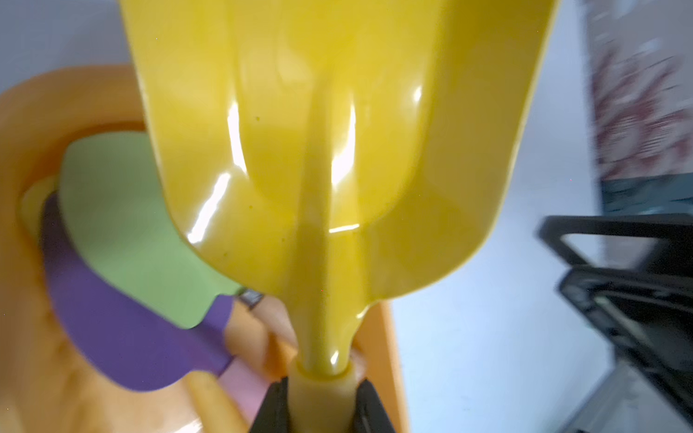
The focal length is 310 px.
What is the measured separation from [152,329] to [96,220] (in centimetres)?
5.6

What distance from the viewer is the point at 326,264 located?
0.09m

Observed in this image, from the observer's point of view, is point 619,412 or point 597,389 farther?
point 619,412

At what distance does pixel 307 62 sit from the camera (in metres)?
0.08

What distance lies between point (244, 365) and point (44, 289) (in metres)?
0.10

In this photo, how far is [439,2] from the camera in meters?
0.07

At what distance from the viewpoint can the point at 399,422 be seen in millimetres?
185

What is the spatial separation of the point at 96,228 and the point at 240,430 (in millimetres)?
125

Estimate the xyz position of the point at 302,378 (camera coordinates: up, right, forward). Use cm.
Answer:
(-3.8, -1.1, 7.6)

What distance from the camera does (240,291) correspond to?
0.576 ft

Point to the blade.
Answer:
(340,114)

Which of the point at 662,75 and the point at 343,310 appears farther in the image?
the point at 662,75

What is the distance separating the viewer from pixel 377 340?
187 mm

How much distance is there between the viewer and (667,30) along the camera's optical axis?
1.690ft

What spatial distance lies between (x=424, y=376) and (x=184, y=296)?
23.5 cm

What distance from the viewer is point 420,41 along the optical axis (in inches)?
2.93

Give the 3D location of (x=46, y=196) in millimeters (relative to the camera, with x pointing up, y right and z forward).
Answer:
(8, -134, 128)

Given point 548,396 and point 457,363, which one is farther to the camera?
point 548,396
